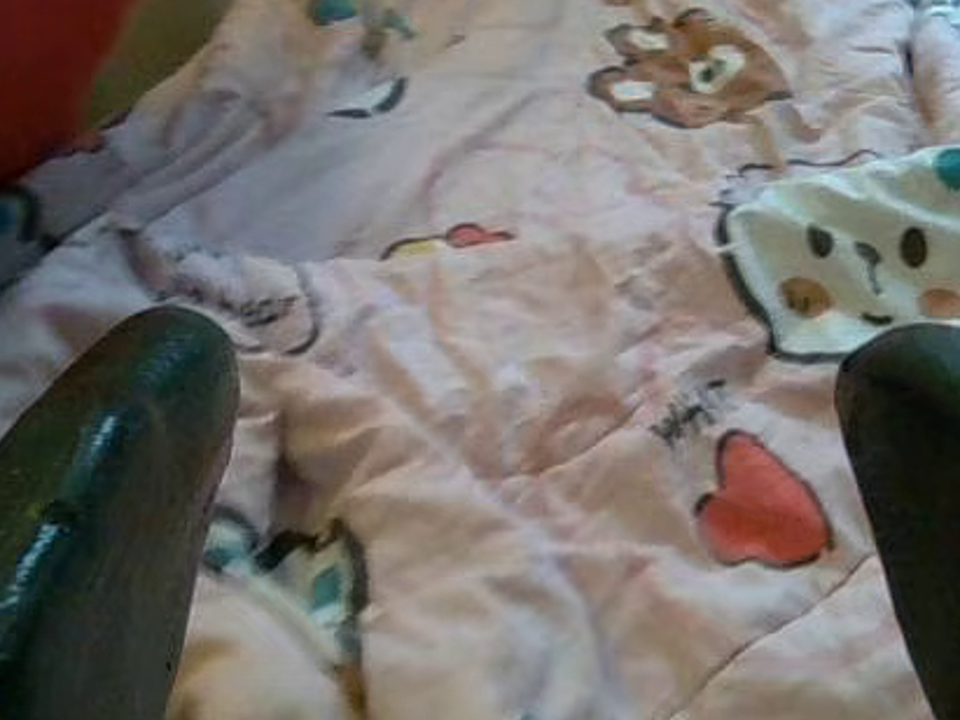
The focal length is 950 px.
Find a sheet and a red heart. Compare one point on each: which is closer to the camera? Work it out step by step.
Sheet: at (545, 176), depth ≈ 72.7 cm
Red heart: at (762, 515), depth ≈ 46.7 cm
Comparison: 46.7 < 72.7
Answer: red heart
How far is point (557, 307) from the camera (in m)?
0.556
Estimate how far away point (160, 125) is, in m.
0.740
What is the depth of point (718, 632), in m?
0.415
